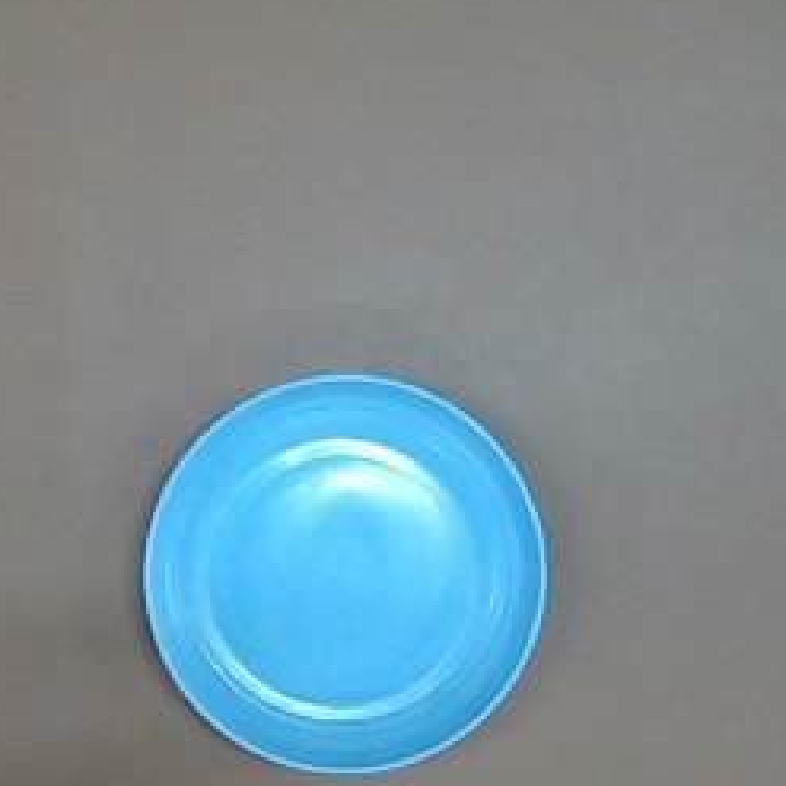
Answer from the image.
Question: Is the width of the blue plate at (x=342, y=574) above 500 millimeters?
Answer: nope

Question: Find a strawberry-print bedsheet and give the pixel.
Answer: I don't see the strawberry-print bedsheet anywhere in the frame.

